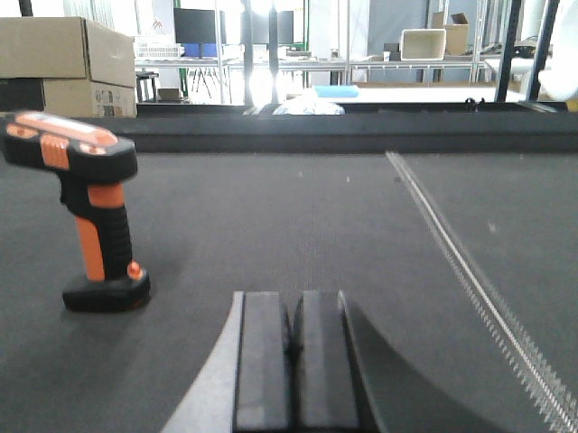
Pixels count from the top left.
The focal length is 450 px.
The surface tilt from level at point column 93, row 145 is 28°.
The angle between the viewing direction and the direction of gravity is 68°.
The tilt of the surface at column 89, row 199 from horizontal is 85°.
